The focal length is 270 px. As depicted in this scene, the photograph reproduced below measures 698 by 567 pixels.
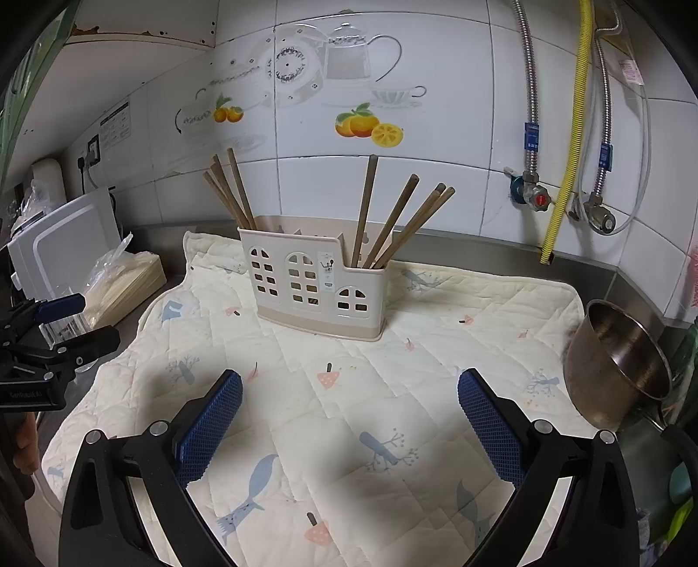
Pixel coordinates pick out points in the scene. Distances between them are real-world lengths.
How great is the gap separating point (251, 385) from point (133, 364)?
7.99 inches

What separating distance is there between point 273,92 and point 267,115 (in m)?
0.041

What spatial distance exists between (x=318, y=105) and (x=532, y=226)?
1.259ft

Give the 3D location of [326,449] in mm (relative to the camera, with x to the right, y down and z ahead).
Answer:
(-21, 146, 226)

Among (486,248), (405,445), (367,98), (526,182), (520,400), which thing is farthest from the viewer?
(486,248)

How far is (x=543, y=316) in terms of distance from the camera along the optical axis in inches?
14.14

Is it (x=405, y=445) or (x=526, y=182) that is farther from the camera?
(x=526, y=182)

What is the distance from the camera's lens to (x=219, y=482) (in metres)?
0.185

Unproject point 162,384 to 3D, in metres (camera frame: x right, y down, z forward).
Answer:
(-0.243, 0.115, 0.275)

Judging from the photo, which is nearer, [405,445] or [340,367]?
[405,445]

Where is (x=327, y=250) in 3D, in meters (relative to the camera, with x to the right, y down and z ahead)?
(-0.023, -0.050, 0.292)

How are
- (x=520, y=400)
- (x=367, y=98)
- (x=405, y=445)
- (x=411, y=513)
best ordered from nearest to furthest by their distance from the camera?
(x=411, y=513), (x=405, y=445), (x=520, y=400), (x=367, y=98)

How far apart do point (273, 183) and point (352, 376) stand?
0.331m

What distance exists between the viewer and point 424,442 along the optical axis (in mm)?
228

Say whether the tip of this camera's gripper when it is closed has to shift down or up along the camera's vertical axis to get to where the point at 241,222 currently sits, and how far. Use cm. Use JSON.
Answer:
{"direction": "up", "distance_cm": 13.1}

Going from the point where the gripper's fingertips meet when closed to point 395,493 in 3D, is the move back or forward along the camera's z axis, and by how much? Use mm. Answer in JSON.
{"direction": "forward", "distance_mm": 56}

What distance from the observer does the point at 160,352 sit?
12.62 inches

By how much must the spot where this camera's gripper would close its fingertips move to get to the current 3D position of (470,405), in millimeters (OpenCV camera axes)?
(49, 9, -33)

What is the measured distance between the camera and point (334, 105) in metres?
0.324

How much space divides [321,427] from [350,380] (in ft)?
0.226

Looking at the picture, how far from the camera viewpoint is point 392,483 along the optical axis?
193 mm

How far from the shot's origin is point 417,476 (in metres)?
0.197

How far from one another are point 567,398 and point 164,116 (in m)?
0.837

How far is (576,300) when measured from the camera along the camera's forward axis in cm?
34.6

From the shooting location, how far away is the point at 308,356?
331 mm

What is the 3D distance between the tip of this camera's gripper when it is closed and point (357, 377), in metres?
0.182

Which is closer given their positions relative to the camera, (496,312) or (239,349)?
(239,349)
